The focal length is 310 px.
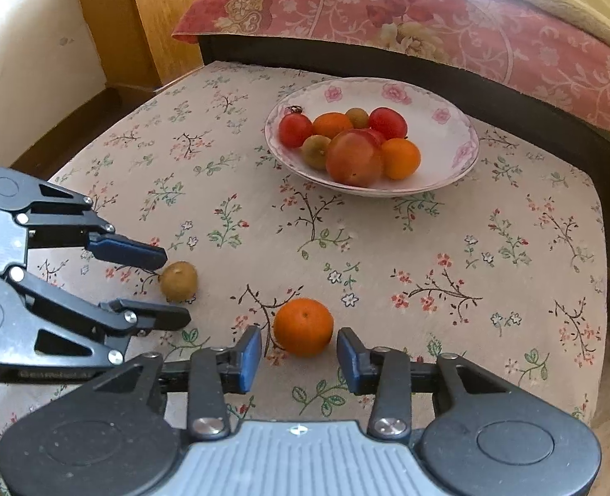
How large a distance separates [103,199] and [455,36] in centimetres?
40.4

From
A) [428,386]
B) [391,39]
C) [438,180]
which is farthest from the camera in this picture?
[391,39]

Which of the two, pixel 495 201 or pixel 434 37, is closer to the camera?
pixel 495 201

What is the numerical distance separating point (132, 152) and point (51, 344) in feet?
0.919

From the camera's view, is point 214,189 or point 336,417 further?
point 214,189

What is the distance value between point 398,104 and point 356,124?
0.072 m

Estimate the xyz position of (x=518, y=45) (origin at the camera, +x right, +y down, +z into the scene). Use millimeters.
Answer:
(217, -209, 207)

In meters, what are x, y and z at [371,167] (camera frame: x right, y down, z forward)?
(0.044, -0.054, 0.200)

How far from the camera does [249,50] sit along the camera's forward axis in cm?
40.5

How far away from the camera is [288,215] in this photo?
9.06 inches

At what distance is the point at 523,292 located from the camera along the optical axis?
17.1 centimetres

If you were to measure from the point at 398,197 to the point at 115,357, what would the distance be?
213mm

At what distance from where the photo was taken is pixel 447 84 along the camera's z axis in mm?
286

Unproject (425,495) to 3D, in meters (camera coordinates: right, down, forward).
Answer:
(0.019, 0.039, 0.034)

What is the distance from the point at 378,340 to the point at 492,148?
23.1 centimetres

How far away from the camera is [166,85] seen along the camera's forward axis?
743 mm

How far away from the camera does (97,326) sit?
0.115 meters

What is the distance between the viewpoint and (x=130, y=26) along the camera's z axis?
58.7 centimetres

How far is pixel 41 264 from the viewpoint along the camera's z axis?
22.1cm

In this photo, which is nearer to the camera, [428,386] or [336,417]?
[428,386]

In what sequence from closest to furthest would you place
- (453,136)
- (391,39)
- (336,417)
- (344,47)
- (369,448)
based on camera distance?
(369,448) < (336,417) < (453,136) < (391,39) < (344,47)

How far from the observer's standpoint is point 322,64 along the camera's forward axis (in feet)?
1.186

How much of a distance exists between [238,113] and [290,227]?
0.187 meters
